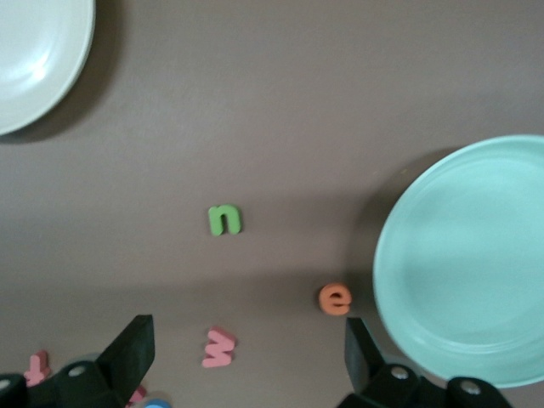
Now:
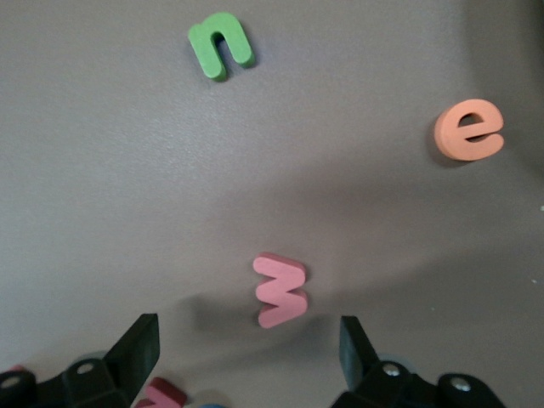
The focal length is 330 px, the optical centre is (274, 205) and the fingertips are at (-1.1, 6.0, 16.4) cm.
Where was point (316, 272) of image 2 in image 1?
[241, 343]
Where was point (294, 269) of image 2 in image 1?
[229, 340]
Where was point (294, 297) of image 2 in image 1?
[225, 355]
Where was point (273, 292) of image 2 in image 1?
[214, 350]
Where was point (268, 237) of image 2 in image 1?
[220, 319]
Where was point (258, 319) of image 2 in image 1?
[202, 362]
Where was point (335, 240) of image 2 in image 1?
[255, 330]
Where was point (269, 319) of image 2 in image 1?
[208, 363]
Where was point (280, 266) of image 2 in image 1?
[222, 337]
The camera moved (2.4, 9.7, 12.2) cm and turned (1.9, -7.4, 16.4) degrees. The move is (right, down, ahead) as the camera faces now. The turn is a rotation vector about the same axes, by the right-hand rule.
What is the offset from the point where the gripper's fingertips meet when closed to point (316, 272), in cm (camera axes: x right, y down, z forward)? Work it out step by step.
Match in image 1: (241, 343)
Lens distortion: small
Corrected for the turn = (241, 343) rotated by (-1.9, 7.4, -16.4) degrees = (326, 354)
Shift in y = 354 - 272 = 82 px
Pixels from centre = 354 - 205 = 149 px
Depth = (focal length * move down - pixels from centre * move ahead) / shift = (330 * 9.7 - 149 * 12.2) / 82 = (3201 - 1817.8) / 82 = 1383.2 / 82 = 16.9 cm
Right of the camera = (x - centre x) * depth / focal length = (316 - 274) * 16.9 / 330 = 2.2 cm
Down from the camera = (y - centre y) * depth / focal length = (272 - 205) * 16.9 / 330 = 3.4 cm
Offset = (right, down, depth) - fingertips = (2.2, 3.4, 16.9) - (-1.1, 6.0, 16.4) = (3.3, -2.6, 0.5) cm
Between the fingers? no
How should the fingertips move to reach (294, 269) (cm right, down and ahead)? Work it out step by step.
Match in image 1: (229, 340)
Lens distortion: small
Corrected for the turn = (229, 340) rotated by (-1.9, 7.4, -16.4) degrees = (313, 354)
Shift in y = 354 - 269 = 85 px
Pixels from centre = 354 - 205 = 149 px
Depth = (focal length * move down - pixels from centre * move ahead) / shift = (330 * 9.7 - 149 * 12.2) / 85 = (3201 - 1817.8) / 85 = 1383.2 / 85 = 16.3 cm
Right of the camera = (x - centre x) * depth / focal length = (294 - 274) * 16.3 / 330 = 1.0 cm
Down from the camera = (y - centre y) * depth / focal length = (269 - 205) * 16.3 / 330 = 3.2 cm
Offset = (right, down, depth) - fingertips = (1.0, 3.2, 16.3) - (-1.1, 6.0, 16.4) = (2.1, -2.8, -0.1) cm
Between the fingers? no
